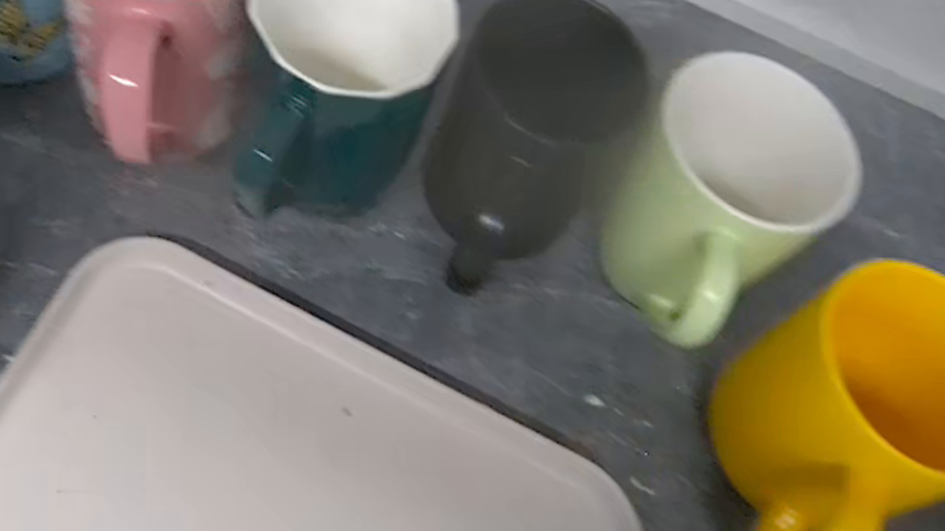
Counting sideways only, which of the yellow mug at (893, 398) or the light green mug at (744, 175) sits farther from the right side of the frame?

the light green mug

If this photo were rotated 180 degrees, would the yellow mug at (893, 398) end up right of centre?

no

